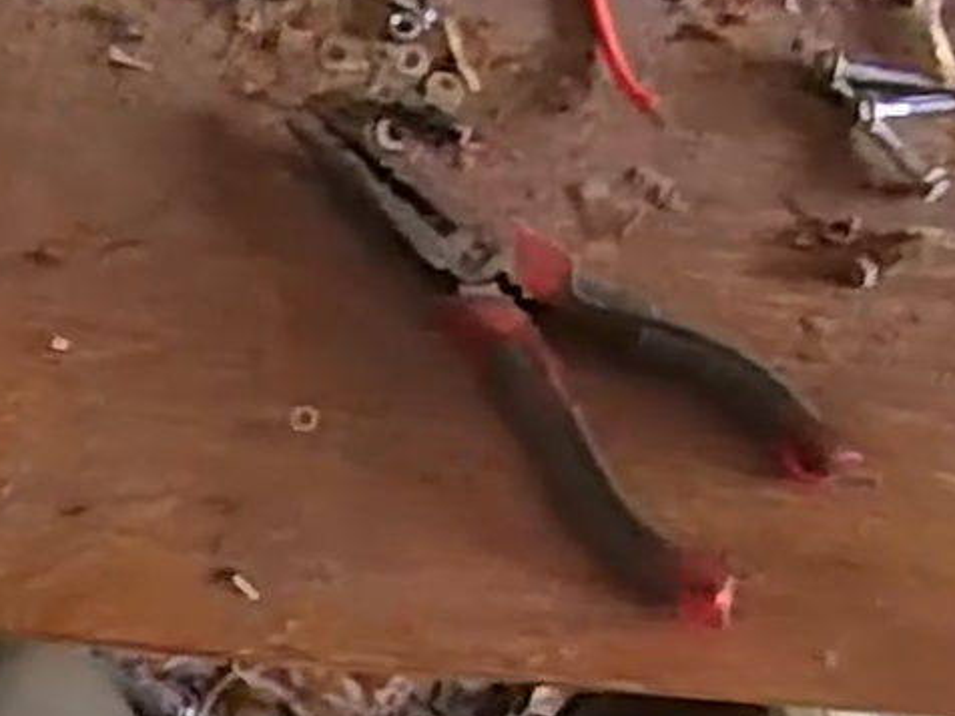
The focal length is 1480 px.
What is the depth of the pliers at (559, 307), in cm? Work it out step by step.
Opposite edges: (320, 108), (806, 480)
Actual span across the line of sight: about 14.4 cm
Span in the image = sqrt((806 - 320)^2 + (480 - 108)^2) = 612 px
Distance = focal length * actual span / span in the image = 1480 * 14.4 / 612 = 34.8 cm
